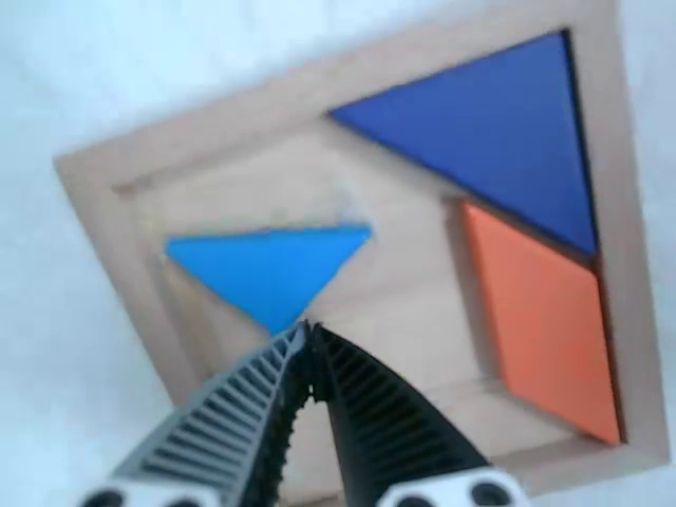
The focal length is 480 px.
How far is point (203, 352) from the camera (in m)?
0.124
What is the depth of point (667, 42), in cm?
9.9
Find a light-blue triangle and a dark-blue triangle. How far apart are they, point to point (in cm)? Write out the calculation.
Light-blue triangle: at (270, 269), depth ≈ 10.8 cm
Dark-blue triangle: at (486, 137), depth ≈ 9.9 cm
Offset across the image ≈ 5.4 cm
Depth offset = 10.8 - 9.9 = 0.9 cm
Total distance = sqrt(offset across the image^2 + depth offset^2) = sqrt(5.4^2 + 0.9^2) = 5.5 cm
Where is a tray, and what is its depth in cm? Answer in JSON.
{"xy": [95, 211], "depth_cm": 10.6}
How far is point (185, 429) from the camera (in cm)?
8.8
